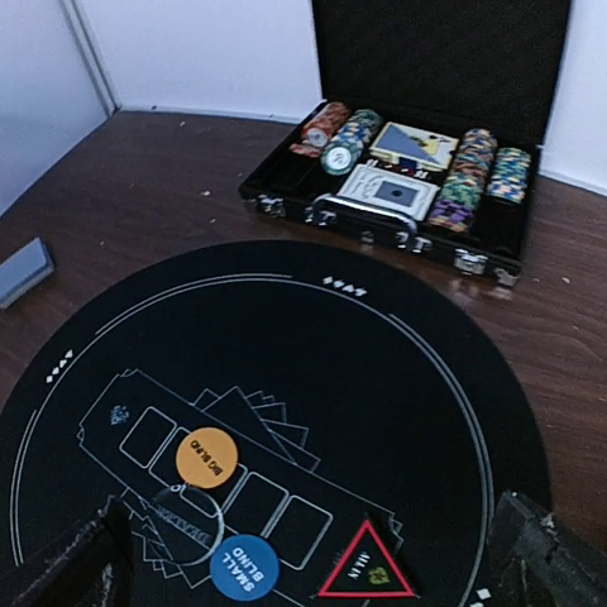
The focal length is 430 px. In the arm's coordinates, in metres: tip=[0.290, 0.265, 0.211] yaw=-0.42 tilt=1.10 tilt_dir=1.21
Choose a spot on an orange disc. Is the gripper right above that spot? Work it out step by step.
Orange disc: pixel (208, 449)
Spot straight below the gripper: (353, 569)
Gap right in the image ~ -0.105 m
Gap up in the image ~ 0.091 m
Image right, in the arm's axes = (cos(yaw), sin(yaw)) = (cos(-0.42), sin(-0.42)) = (0.913, -0.408)
Image up, in the arm's axes = (-sin(yaw), cos(yaw)) = (0.408, 0.913)
Move = gap right * image right + gap up * image up = -0.105 * (0.913, -0.408) + 0.091 * (0.408, 0.913) = (-0.059, 0.126) m
Goal = tip + move = (0.290, 0.265) + (-0.059, 0.126) = (0.231, 0.391) m
Length of the move = sqrt((-0.059)**2 + 0.126**2) = 0.139 m
Lined up (within 0.02 m)? 0.139 >= 0.02, so no
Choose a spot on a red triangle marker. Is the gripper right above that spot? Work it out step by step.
Red triangle marker: pixel (368, 572)
Spot straight below the gripper: (353, 569)
Gap right in the image ~ 0.010 m
Gap up in the image ~ -0.002 m
Image right, in the arm's axes = (cos(yaw), sin(yaw)) = (cos(-0.42), sin(-0.42)) = (0.913, -0.408)
Image up, in the arm's axes = (-sin(yaw), cos(yaw)) = (0.408, 0.913)
Move = gap right * image right + gap up * image up = 0.010 * (0.913, -0.408) + (-0.002) * (0.408, 0.913) = (0.008, -0.006) m
Goal = tip + move = (0.290, 0.265) + (0.008, -0.006) = (0.298, 0.259) m
Length of the move = sqrt(0.008**2 + (-0.006)**2) = 0.010 m
Lined up (within 0.02 m)? 0.010 < 0.02, so yes
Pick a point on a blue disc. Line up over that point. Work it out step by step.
Blue disc: pixel (244, 568)
Spot straight below the gripper: (353, 569)
Gap right in the image ~ -0.073 m
Gap up in the image ~ 0.002 m
Image right, in the arm's axes = (cos(yaw), sin(yaw)) = (cos(-0.42), sin(-0.42)) = (0.913, -0.408)
Image up, in the arm's axes = (-sin(yaw), cos(yaw)) = (0.408, 0.913)
Move = gap right * image right + gap up * image up = -0.073 * (0.913, -0.408) + 0.002 * (0.408, 0.913) = (-0.066, 0.032) m
Goal = tip + move = (0.290, 0.265) + (-0.066, 0.032) = (0.224, 0.297) m
Length of the move = sqrt((-0.066)**2 + 0.032**2) = 0.073 m
Lined up before the move (within 0.02 m)? 0.073 >= 0.02, so no
